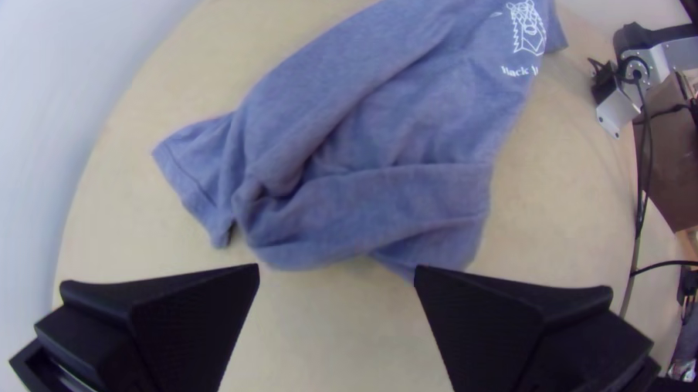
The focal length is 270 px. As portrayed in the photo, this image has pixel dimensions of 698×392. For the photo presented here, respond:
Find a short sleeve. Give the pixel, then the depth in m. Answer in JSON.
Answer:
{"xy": [195, 172], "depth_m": 0.229}

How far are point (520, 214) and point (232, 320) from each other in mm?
236

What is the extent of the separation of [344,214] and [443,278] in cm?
9.5

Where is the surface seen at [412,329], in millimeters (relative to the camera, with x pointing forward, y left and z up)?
(190, -52, -107)

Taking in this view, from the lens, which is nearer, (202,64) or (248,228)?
(248,228)

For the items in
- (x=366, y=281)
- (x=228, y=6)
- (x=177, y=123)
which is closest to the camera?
(x=366, y=281)

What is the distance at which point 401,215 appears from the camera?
0.169m

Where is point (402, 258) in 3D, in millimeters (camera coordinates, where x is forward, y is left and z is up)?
(180, -38, -43)

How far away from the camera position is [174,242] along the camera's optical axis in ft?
0.723

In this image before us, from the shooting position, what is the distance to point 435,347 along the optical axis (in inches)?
7.28

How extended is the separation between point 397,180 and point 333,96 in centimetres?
7.4

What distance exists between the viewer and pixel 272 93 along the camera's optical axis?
0.618ft

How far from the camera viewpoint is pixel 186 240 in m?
0.220

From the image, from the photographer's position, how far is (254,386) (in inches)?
7.19

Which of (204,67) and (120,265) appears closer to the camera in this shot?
(120,265)

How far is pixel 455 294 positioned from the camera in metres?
0.077

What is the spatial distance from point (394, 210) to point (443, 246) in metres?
0.047

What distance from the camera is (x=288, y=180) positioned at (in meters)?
0.183
